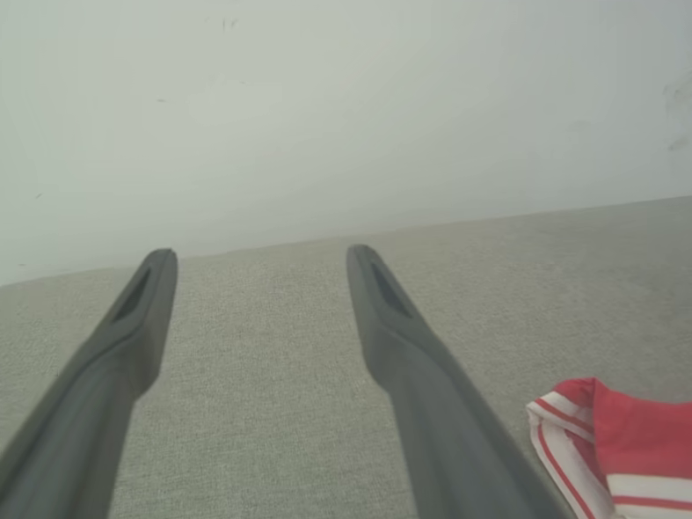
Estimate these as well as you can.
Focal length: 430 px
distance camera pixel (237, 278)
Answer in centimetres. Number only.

44.9

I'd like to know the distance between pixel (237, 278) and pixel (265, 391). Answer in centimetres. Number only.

17.1

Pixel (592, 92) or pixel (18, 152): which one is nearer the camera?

pixel (18, 152)

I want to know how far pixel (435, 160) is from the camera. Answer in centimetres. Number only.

72.2

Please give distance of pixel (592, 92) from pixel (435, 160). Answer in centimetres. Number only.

28.0

